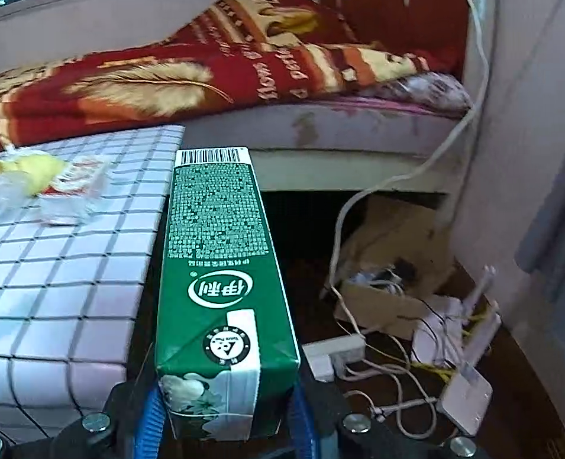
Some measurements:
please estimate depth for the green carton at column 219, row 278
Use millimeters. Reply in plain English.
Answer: From where the picture was taken, the green carton at column 219, row 278 is about 107 millimeters away.
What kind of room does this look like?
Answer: A bedroom
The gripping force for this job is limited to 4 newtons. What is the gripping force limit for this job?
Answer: 4 newtons
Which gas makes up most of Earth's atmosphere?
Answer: Nitrogen
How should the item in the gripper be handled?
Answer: Grip it gently so it isn't crushed
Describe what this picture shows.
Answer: A gripper holds a green carton beside a table with a checked cover, with a bed, an open cardboard box, and white cables and devices on the floor behind.
